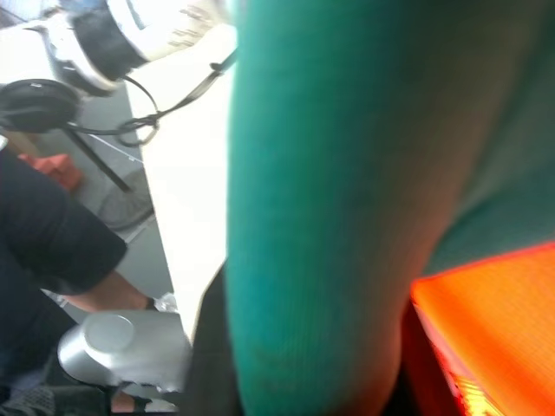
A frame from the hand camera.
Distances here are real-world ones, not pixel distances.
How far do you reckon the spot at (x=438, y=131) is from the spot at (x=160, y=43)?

10.7 inches

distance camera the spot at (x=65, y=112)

11.4 inches

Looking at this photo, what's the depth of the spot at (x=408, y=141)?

2.3 inches

